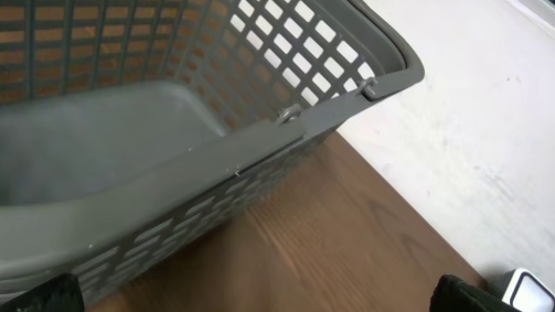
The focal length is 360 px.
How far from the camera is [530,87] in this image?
573 millimetres

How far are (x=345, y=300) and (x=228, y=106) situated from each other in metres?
0.311

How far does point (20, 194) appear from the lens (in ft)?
1.073

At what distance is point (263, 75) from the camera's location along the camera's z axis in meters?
0.463

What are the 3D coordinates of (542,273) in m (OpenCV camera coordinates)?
(0.457, 0.205, 0.631)

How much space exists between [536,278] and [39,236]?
72.6cm

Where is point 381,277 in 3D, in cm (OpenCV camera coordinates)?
(15.7, 18.5, 54.8)

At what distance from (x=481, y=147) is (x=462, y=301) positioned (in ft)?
2.071

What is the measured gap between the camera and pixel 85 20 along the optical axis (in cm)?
36.6

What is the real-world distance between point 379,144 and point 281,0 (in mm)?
400

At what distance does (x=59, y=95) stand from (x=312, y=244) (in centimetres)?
38.2

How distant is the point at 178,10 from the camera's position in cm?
44.7

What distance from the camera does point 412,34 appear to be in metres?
0.644

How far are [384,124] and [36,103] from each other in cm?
58.0

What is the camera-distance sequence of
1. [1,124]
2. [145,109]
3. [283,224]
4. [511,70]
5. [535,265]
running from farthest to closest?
[535,265], [511,70], [283,224], [145,109], [1,124]

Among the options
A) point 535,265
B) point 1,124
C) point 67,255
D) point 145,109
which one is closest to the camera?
point 67,255

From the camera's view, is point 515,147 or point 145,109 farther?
point 515,147

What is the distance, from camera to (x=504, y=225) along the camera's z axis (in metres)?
0.644

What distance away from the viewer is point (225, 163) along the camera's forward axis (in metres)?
0.142

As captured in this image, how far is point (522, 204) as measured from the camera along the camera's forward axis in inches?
24.43

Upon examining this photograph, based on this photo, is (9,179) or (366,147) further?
(366,147)

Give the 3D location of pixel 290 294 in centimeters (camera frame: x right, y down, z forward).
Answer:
(1.6, 17.4, 44.2)
